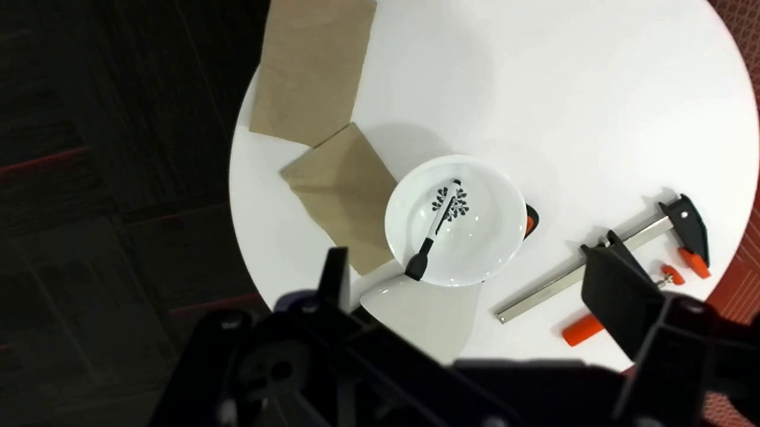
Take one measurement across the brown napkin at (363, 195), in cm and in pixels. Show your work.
Actual size ~ 10.5 cm
Edge pixels: (320, 226), (391, 175)
Size in pixels = sqrt((391 - 320)**2 + (226 - 175)**2) = 87 px
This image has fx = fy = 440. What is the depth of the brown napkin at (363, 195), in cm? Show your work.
Depth = focal length * actual size / size in pixels = 440 * 10.5 / 87 = 53.1 cm
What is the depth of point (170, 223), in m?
1.295
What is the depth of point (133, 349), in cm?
147.3
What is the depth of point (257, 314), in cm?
141.0
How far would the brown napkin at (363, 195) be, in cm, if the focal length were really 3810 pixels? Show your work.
Depth = focal length * actual size / size in pixels = 3810 * 10.5 / 87 = 459.8 cm
